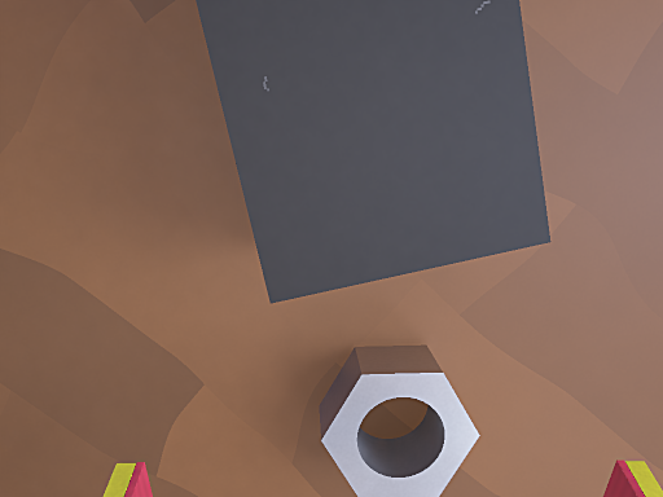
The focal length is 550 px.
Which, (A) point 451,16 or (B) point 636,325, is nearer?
(A) point 451,16

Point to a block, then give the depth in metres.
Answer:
(377, 135), 0.084 metres

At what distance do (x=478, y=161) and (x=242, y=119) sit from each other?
37 millimetres

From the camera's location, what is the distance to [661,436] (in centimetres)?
15.0

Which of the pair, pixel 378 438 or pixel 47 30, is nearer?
pixel 47 30

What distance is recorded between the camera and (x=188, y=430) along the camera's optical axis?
14.2 cm

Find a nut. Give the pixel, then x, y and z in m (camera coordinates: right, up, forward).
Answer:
[409,453], at (0.020, -0.051, 0.137)

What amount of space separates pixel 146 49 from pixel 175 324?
0.065 m

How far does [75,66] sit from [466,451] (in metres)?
0.126

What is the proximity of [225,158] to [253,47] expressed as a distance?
0.050 metres

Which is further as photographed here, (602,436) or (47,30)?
(602,436)

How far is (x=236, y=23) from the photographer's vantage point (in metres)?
0.080

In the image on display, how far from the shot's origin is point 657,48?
12.9 cm

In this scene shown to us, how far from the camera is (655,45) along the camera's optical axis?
0.129 m

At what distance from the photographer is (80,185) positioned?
0.420ft

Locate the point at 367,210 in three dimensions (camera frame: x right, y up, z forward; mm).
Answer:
(6, 6, 86)

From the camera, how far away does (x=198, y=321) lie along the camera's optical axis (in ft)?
0.446

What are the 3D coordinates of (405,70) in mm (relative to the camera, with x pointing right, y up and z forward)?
(11, 27, 82)

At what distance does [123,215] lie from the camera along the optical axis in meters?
0.130
